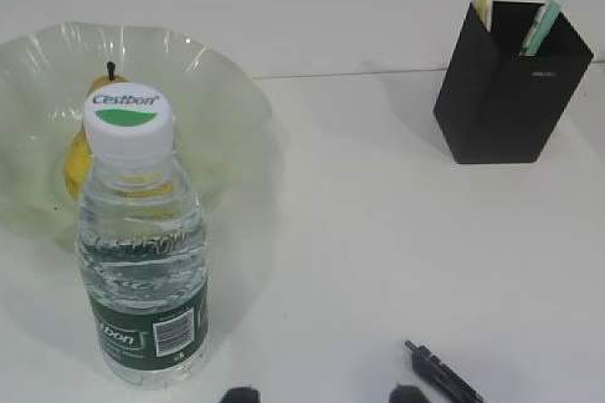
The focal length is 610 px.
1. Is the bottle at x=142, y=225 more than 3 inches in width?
nope
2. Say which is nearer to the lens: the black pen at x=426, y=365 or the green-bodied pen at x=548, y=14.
the black pen
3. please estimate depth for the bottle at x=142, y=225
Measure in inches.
10.0 inches
